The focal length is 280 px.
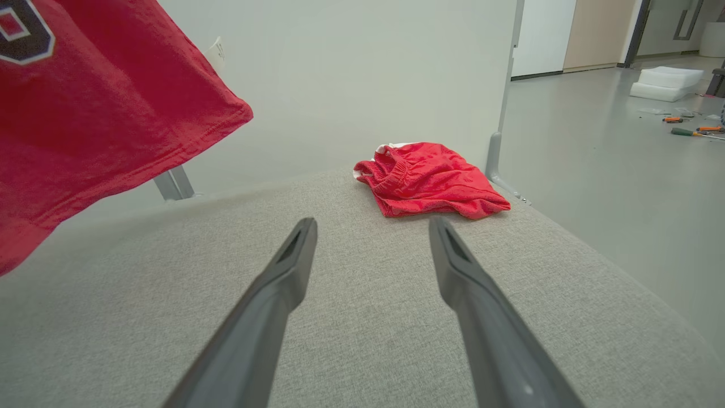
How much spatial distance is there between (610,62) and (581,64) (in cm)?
44.9

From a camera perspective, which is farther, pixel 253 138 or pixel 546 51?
pixel 546 51

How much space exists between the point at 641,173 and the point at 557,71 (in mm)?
2436

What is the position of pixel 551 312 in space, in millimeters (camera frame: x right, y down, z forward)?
(151, 87, 219)

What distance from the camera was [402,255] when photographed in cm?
28.3

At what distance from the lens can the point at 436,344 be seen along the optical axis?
0.204m

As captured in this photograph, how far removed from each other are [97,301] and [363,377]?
10.28 inches

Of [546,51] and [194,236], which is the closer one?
[194,236]

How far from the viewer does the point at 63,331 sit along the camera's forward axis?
22.7 cm

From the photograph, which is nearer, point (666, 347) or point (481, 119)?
point (666, 347)

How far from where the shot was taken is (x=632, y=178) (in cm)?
115.0

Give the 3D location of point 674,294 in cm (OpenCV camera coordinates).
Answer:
(78.0, 22.9, 65.8)

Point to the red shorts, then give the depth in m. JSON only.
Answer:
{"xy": [431, 178], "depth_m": 0.347}

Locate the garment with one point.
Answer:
[85,114]

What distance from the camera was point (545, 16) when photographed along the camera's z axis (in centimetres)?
268.6

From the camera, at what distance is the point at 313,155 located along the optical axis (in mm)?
793

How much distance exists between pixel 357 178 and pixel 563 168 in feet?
4.171

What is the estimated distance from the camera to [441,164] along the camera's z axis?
1.174 ft

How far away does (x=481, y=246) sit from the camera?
290 mm
